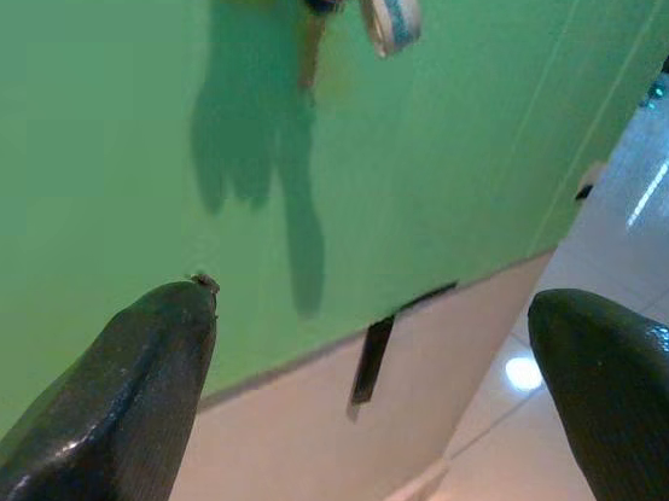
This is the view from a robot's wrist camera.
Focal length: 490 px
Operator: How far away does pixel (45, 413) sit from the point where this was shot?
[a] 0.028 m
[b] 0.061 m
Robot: b
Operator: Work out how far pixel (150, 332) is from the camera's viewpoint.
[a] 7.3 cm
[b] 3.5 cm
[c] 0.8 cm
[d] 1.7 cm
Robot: a
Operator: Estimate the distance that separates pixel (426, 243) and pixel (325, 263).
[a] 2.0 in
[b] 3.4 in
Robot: b
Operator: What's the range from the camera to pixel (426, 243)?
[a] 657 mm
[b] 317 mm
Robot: b
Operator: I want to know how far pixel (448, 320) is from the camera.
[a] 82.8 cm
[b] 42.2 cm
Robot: b
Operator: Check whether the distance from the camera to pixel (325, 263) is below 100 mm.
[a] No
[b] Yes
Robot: a
